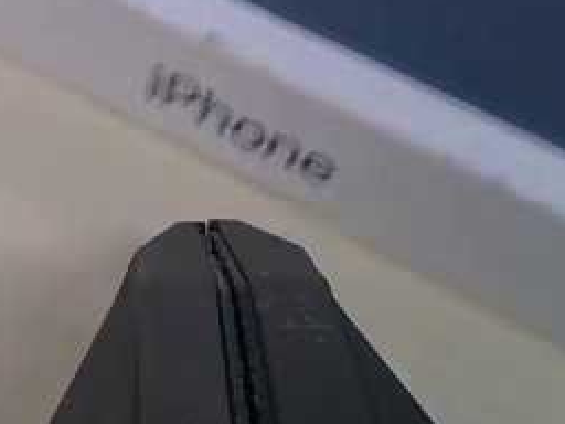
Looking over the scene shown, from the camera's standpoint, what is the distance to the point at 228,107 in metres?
0.11

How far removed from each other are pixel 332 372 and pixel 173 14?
50 mm

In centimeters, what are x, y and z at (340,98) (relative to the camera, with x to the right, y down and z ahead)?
(0.6, -1.3, 10.0)

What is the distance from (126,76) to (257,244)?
36 mm

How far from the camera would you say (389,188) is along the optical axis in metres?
0.11

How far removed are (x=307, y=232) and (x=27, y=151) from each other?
0.04m

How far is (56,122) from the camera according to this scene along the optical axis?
4.53 inches

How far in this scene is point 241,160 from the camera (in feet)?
0.38

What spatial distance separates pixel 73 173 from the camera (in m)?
0.11

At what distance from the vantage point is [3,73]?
0.12 m

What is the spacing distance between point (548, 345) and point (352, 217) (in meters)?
0.03

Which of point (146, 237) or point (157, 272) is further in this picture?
point (146, 237)

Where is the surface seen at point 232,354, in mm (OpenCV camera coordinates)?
(-4, 11, 70)

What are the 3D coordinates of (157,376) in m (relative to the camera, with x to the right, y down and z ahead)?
(-0.010, 0.013, 0.066)

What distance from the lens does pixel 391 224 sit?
0.367ft

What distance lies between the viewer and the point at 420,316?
115mm

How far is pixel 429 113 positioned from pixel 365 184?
0.01m

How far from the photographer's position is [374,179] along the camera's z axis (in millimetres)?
107
